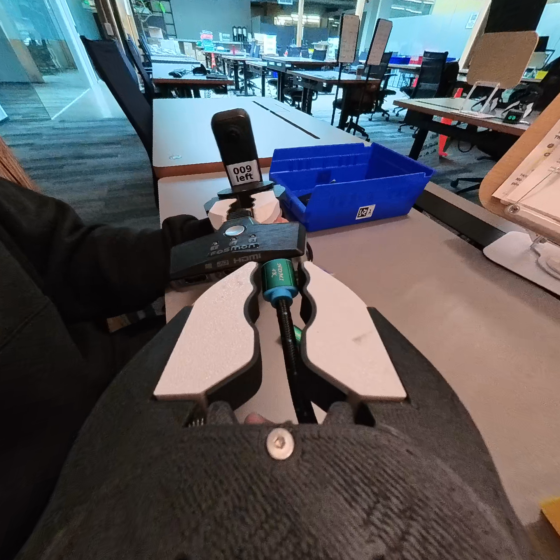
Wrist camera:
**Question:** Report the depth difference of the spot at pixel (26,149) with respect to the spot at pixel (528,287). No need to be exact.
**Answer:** 2.49 metres farther.

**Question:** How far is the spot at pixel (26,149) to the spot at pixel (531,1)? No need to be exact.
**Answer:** About 4.69 metres, straight-line.

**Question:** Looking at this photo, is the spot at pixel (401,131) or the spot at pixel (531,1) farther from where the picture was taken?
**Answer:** It would be the spot at pixel (401,131).

